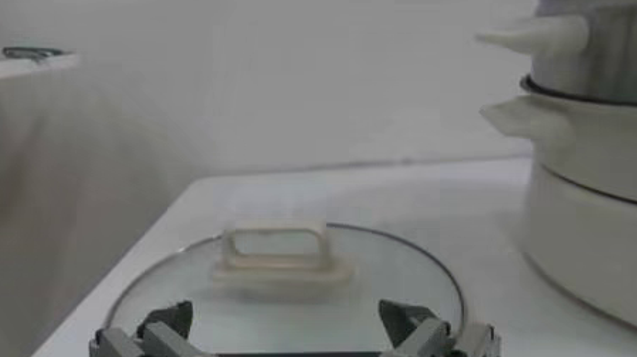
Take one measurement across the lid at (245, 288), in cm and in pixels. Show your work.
Physical span ≈ 28.7 cm
Opposite edges: (128, 288), (457, 288)
Span in pixels = 457 − 128 = 329 px
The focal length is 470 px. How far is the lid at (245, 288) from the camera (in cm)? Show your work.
Distance = focal length × physical span ÷ span in pixels = 470 × 28.7 ÷ 329 = 41.0 cm
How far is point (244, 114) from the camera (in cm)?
70.6
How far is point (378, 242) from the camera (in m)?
0.46
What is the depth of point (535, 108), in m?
0.33
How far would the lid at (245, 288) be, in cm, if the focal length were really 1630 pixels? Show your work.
Distance = focal length × physical span ÷ span in pixels = 1630 × 28.7 ÷ 329 = 142.2 cm
